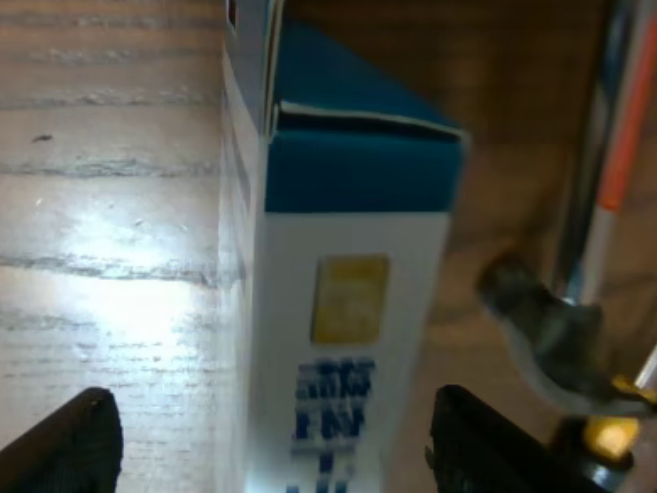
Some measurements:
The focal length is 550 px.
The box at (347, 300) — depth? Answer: 6 cm
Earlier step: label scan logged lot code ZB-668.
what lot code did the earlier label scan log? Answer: The scan logged lot code ZB-668.
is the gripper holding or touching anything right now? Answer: It doesn't look like it's gripping anything; the fingers are open.
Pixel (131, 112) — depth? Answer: 13 cm
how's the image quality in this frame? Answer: Blurry, with bright glare at left.
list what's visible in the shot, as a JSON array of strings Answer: ["box", "wooden surface", "dark curved object", "orange and silver rods", "yellow and black part", "gripper fingers"]
